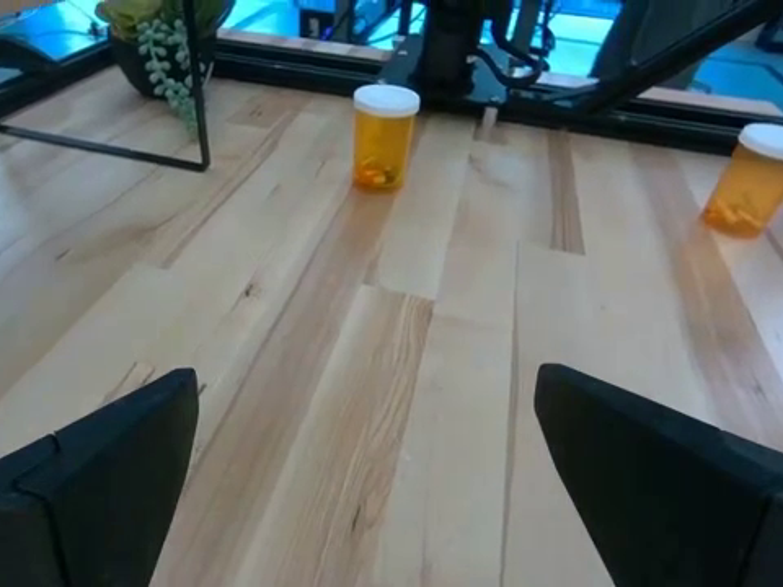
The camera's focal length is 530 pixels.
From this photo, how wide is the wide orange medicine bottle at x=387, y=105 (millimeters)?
Probably around 39 millimeters.
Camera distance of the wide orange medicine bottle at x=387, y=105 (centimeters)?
35.7 centimeters or so.
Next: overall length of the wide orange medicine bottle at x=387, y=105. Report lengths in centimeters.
I'd guess 7.3 centimeters.
